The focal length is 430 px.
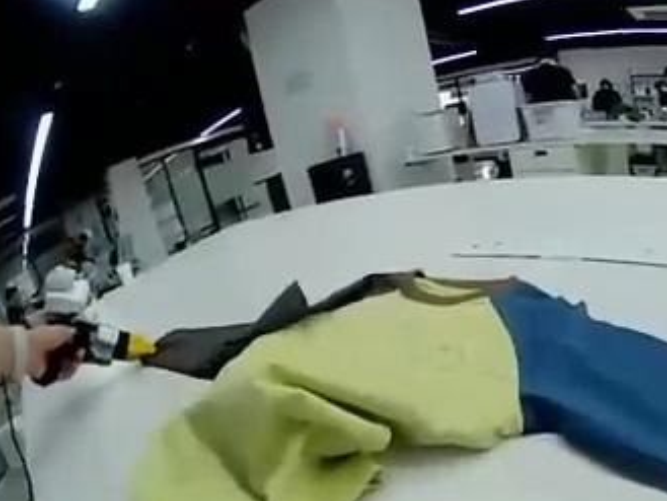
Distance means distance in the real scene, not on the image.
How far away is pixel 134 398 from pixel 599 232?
616 millimetres

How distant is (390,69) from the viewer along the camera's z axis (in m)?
2.771

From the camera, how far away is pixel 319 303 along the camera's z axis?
48.7 cm

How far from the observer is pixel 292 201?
3390 millimetres

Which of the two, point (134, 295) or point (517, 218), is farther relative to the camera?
point (134, 295)

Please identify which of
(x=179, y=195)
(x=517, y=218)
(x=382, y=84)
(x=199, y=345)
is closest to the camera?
(x=199, y=345)

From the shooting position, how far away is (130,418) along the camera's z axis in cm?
40.6

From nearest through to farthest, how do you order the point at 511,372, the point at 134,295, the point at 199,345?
the point at 511,372 < the point at 199,345 < the point at 134,295

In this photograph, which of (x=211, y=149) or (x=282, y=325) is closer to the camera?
(x=282, y=325)

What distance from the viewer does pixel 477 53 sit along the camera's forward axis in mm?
5315

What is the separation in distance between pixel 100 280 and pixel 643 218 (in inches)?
232.86

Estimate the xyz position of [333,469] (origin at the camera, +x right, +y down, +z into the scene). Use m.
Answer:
(-0.004, 0.123, 0.223)

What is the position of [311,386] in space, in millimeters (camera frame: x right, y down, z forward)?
(-14, 76, 236)

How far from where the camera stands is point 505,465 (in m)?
0.189

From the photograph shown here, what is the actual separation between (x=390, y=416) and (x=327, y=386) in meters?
0.040

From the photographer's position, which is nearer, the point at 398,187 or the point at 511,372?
the point at 511,372

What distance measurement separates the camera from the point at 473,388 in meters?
0.253

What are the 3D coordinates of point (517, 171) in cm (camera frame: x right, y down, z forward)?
(96.1, -47.0, 216.3)

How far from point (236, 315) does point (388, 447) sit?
403 mm

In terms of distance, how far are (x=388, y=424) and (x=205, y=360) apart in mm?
300

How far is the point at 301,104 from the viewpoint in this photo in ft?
9.952

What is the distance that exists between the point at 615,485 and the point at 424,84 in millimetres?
3152

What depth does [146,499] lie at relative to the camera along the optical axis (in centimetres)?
24.7
